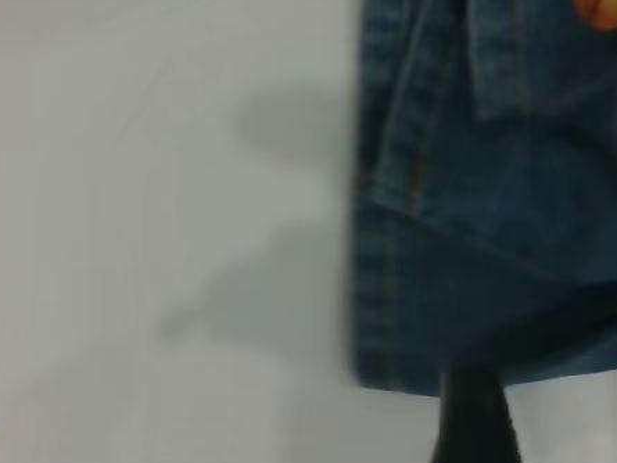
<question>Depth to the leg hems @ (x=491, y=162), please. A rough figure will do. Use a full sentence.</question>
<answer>Measured from the camera, the leg hems @ (x=491, y=162) is 12 inches away.</answer>
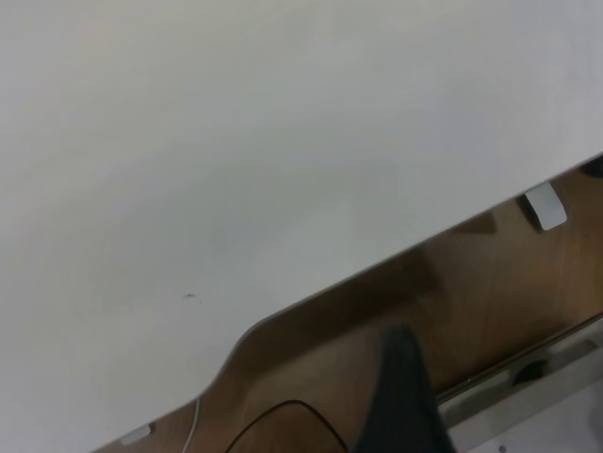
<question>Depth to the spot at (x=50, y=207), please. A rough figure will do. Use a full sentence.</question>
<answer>Measured from the camera, the spot at (x=50, y=207) is 14 inches away.</answer>
